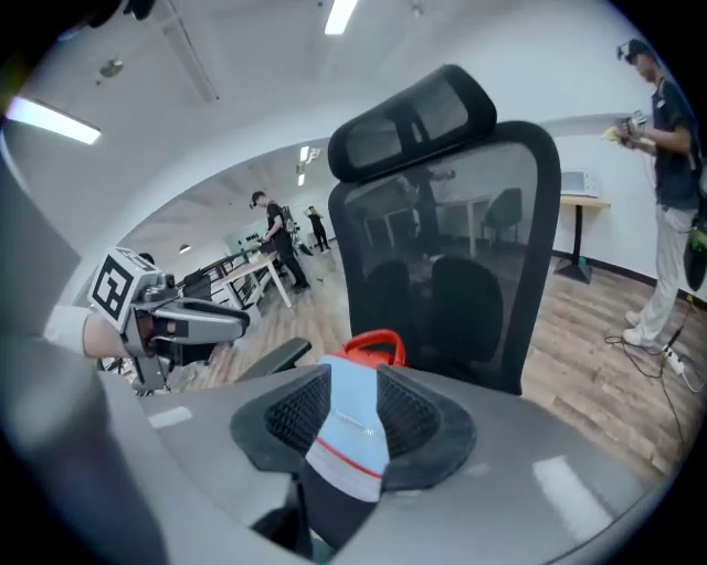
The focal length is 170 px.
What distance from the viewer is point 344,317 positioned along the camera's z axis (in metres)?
1.826

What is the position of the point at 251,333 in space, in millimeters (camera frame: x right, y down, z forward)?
(-1454, 743, 2111)

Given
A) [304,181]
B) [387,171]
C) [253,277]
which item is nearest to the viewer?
[387,171]

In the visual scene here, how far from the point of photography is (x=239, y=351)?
5.894 feet

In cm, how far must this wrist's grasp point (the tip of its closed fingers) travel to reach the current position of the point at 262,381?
5.3

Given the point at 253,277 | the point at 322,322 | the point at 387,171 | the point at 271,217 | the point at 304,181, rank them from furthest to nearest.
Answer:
the point at 304,181 → the point at 253,277 → the point at 271,217 → the point at 322,322 → the point at 387,171

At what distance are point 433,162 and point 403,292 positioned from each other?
280 millimetres

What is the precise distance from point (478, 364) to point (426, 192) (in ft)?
1.178

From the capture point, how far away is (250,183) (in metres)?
4.216

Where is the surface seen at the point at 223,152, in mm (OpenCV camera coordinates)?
(-1830, -1830, 1639)

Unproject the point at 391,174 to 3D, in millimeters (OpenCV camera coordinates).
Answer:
(85, -237, 327)

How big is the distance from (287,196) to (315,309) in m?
4.617

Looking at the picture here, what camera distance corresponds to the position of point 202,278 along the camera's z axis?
1.867 m

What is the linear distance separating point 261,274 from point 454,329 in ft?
16.884

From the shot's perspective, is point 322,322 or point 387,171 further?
point 322,322

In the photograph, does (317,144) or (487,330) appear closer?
(487,330)

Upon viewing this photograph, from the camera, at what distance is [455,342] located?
0.987 ft

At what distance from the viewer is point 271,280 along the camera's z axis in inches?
171.10

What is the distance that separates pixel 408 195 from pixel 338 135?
22.6 cm

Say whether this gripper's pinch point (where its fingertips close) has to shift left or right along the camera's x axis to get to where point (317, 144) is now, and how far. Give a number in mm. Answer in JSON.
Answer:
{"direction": "left", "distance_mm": 557}

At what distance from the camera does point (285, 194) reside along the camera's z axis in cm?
499.0

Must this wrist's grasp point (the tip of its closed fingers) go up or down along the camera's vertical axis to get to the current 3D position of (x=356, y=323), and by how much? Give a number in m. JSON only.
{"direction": "down", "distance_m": 0.073}

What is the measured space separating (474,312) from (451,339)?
77mm

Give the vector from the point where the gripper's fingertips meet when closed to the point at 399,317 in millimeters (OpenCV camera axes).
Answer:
(118, 32, 280)

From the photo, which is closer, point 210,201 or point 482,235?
point 482,235

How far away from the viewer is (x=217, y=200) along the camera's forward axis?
4094 millimetres

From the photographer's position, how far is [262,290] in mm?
3461
